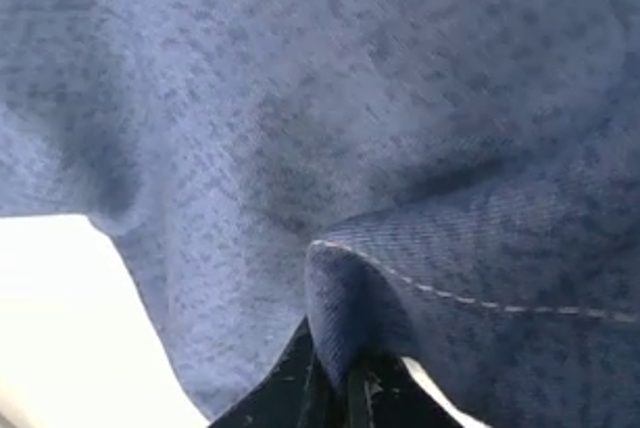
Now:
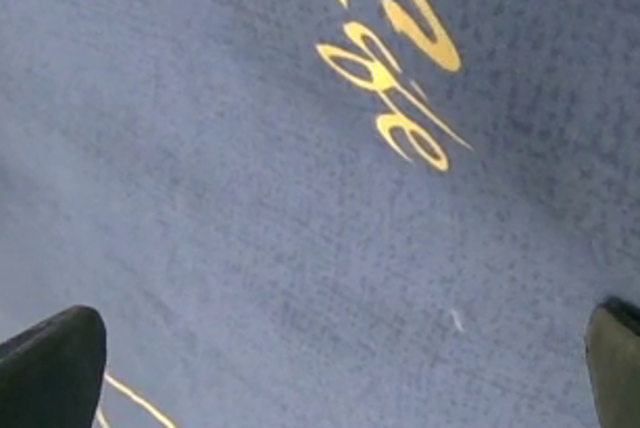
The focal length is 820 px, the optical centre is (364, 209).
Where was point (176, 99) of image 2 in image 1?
out of view
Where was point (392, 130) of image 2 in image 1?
out of view
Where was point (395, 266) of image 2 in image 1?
out of view
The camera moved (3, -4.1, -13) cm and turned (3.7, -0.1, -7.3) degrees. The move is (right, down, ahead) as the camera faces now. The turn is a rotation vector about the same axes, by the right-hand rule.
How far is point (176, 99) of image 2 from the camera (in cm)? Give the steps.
In image 1: out of view, so can't triangulate
Depth ≈ 20.8 cm
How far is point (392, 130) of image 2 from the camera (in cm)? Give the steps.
In image 1: out of view, so can't triangulate
Depth ≈ 15.6 cm
